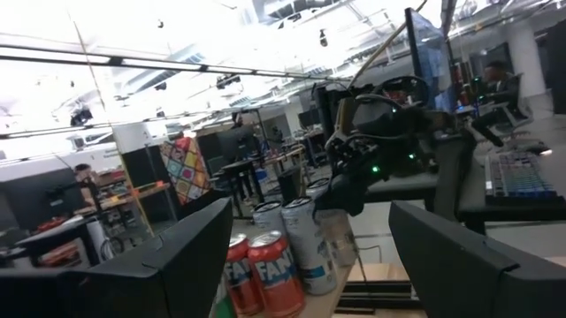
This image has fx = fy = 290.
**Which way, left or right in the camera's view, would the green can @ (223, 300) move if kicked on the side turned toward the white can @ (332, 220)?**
left

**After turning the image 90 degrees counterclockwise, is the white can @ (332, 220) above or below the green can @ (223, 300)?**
above

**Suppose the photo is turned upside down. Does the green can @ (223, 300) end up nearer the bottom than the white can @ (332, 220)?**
no

